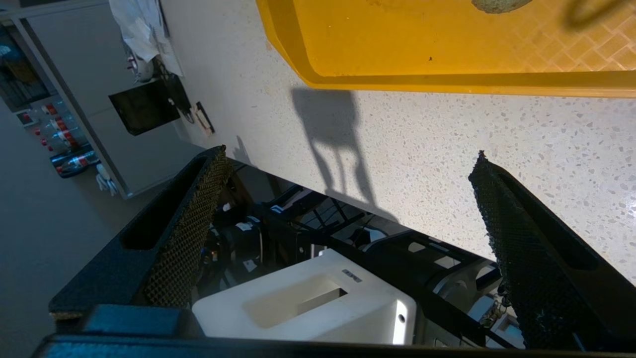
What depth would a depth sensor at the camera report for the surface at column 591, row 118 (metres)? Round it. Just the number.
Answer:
0.20
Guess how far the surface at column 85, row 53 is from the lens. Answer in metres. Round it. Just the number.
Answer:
1.67
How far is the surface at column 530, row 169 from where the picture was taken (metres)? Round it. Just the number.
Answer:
0.25
